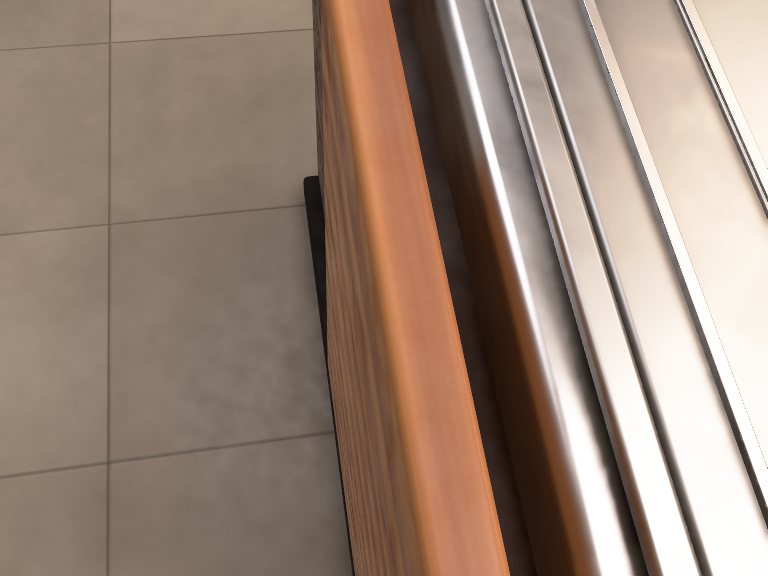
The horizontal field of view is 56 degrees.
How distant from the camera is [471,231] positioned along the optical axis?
47.1 centimetres

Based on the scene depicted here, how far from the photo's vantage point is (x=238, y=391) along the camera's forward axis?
1234 mm

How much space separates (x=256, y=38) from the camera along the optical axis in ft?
5.151

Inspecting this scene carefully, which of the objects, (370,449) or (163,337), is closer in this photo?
(370,449)

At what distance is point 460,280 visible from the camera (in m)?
0.501

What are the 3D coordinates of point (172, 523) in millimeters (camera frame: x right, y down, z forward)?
(-334, 372, 1137)

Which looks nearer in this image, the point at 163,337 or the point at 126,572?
the point at 126,572

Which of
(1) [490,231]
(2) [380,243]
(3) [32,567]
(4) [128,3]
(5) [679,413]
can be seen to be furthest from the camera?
(4) [128,3]

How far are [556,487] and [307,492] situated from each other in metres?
0.866

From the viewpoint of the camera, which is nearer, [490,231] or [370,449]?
[370,449]

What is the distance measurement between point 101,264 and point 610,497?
1.161 m

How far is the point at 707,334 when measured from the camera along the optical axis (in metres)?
0.369

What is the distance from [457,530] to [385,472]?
0.082 metres

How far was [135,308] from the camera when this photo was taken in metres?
1.287

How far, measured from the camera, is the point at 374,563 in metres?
0.442

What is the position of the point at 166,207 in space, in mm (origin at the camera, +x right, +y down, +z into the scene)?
(-417, -154, 1378)

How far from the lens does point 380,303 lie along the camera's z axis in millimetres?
263

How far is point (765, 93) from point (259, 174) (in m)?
1.096

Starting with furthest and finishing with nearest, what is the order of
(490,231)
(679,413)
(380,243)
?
1. (490,231)
2. (679,413)
3. (380,243)

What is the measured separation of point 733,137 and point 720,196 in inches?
1.71

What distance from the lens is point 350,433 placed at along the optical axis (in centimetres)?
54.6

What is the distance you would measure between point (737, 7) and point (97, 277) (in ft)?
3.726

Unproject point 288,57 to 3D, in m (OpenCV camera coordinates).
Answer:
(-0.206, -0.498, 1.553)
